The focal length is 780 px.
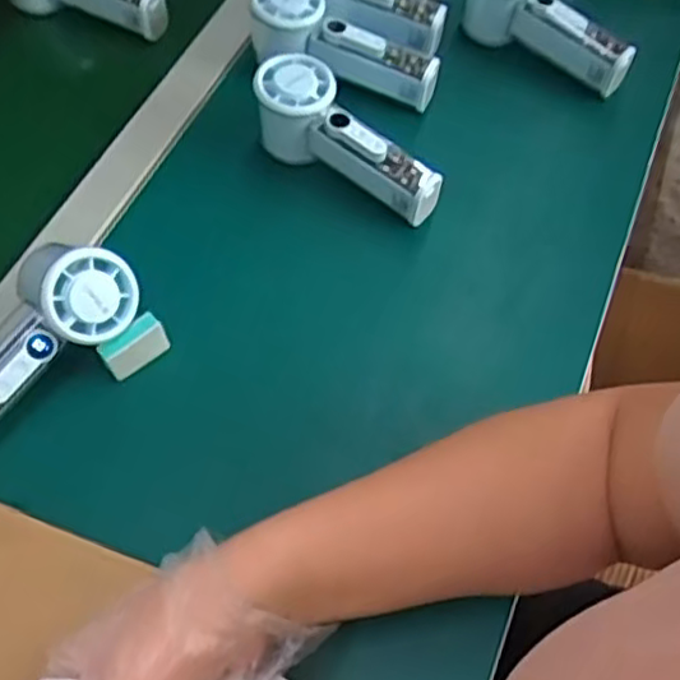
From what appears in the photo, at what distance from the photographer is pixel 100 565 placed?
43.6cm

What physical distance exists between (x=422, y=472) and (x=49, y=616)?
22.2cm

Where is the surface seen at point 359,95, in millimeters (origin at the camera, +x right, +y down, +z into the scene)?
(16, -198, 648)

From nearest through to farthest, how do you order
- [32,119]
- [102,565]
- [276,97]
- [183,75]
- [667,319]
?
1. [102,565]
2. [276,97]
3. [183,75]
4. [667,319]
5. [32,119]

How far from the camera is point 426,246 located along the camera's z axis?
1.914 ft

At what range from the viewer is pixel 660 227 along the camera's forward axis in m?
0.94

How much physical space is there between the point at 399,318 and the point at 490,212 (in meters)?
0.11

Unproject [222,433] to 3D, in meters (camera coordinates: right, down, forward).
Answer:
(-0.117, 0.094, 0.790)

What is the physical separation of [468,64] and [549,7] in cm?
7.5

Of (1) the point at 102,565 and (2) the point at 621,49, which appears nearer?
(1) the point at 102,565

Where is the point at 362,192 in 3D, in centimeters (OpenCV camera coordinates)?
(1.7, -10.7, 57.9)

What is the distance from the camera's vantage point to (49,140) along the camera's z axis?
1.33 meters

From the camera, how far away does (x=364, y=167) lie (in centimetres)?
56.2

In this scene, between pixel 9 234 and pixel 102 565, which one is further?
pixel 9 234

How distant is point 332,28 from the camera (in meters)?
0.62

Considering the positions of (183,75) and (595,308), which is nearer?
(595,308)

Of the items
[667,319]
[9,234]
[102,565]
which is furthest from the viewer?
[9,234]

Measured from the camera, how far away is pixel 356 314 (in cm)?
65.9

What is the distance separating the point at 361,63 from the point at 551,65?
163 mm

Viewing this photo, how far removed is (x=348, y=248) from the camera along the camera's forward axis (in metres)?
0.62

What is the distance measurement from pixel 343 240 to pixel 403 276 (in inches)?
2.23

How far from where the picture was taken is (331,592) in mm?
369

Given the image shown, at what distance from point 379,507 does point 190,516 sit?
49.3 cm
